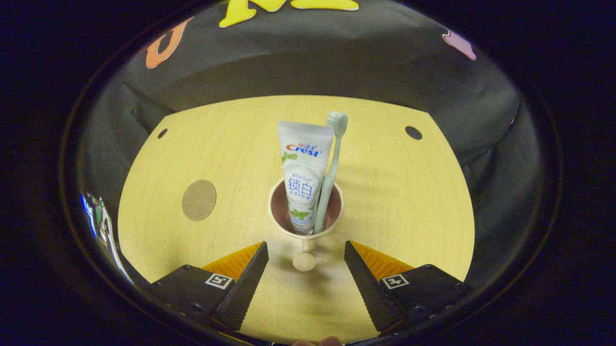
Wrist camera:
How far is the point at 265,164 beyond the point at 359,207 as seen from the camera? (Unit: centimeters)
4.4 centimeters
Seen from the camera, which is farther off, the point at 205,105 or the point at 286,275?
the point at 205,105
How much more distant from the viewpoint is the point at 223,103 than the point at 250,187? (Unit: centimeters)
15.4 centimeters
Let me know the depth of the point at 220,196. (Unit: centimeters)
25.8 centimeters
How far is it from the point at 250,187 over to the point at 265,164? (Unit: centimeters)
5.9 centimeters
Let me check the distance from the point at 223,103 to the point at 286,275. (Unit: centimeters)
58.3 centimeters
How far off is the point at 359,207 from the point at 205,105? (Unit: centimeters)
63.4 centimeters
